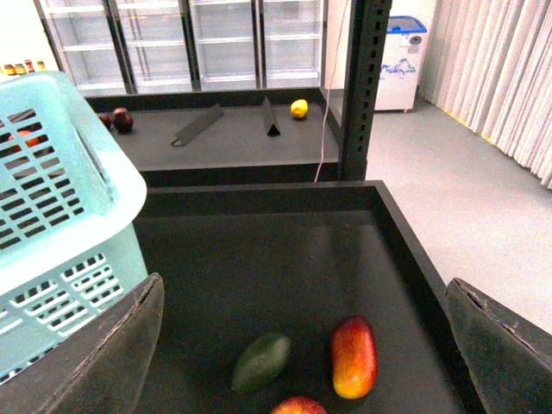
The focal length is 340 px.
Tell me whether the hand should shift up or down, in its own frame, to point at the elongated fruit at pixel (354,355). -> In the gripper frame, the vertical direction toward the elongated fruit at pixel (354,355) is down.
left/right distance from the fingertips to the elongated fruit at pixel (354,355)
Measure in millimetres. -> With respect to the gripper tips, the lateral displacement of the elongated fruit at pixel (354,355) is 97mm to the right.
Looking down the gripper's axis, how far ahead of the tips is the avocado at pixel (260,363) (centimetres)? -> In the pointing direction, the distance still to close between the jaws and the avocado at pixel (260,363) is 22.0cm.
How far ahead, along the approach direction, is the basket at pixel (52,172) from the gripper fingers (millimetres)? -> Measured along the approach axis, the fingertips are short of the basket at pixel (52,172) by 321mm.
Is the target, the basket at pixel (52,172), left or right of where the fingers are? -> The basket at pixel (52,172) is positioned to the gripper's left.
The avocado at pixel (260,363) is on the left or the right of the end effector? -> To center on the avocado at pixel (260,363), the arm must translate left.
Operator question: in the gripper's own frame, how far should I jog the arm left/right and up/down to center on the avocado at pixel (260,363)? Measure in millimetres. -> To center the avocado at pixel (260,363) on the tool axis, the gripper moves 29mm to the left and 338mm down.
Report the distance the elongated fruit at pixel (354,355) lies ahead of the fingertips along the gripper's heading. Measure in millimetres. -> Measured along the approach axis, the fingertips are short of the elongated fruit at pixel (354,355) by 228mm.
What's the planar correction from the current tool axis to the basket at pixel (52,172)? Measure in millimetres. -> The alignment correction needed for the basket at pixel (52,172) in the gripper frame is 293mm to the left and 104mm down.
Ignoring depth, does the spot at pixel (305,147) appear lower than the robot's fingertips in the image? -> No.
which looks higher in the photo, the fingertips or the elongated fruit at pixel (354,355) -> In the photo, the fingertips appear higher than the elongated fruit at pixel (354,355).
